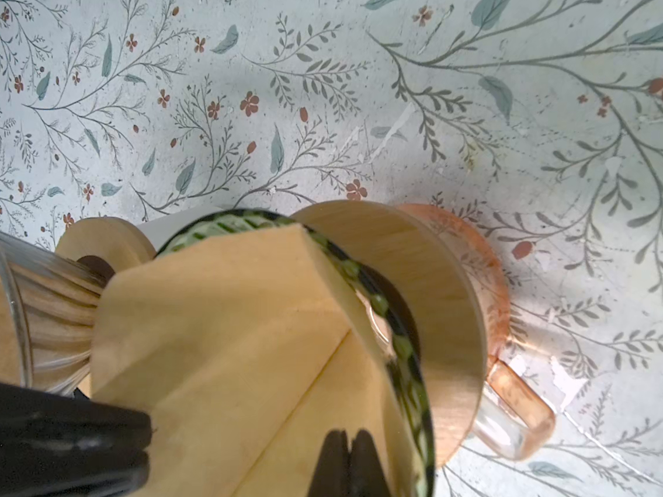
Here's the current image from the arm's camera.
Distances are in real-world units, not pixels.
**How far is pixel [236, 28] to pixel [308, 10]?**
6.3 cm

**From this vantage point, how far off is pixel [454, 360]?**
12.7 cm

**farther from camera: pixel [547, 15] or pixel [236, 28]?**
Pixel [236, 28]

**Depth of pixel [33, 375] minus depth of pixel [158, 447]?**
4.2 cm

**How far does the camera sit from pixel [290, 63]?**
26.4 cm

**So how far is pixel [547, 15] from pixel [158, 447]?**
23.5 cm

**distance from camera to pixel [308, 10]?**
25.3 cm

